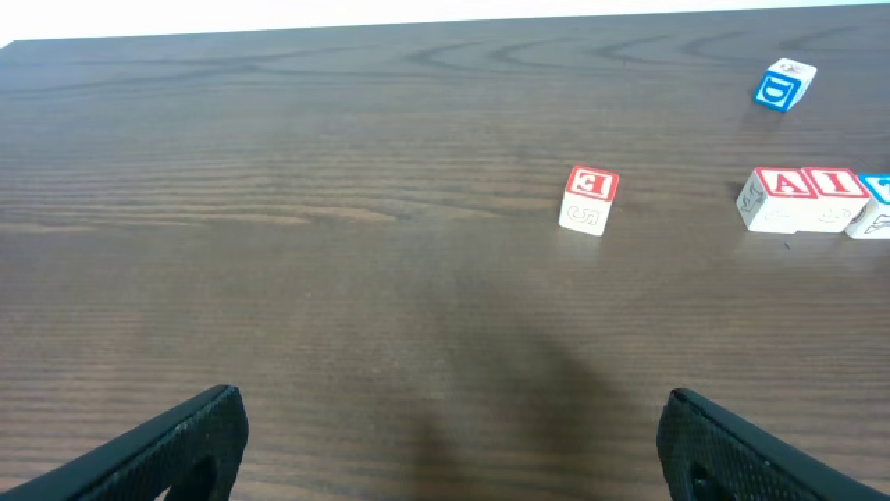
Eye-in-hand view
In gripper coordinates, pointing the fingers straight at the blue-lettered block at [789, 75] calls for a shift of 0.285 m right and 0.039 m up.
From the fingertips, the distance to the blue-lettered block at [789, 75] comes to 0.439 m.
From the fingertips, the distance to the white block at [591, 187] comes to 0.224 m.
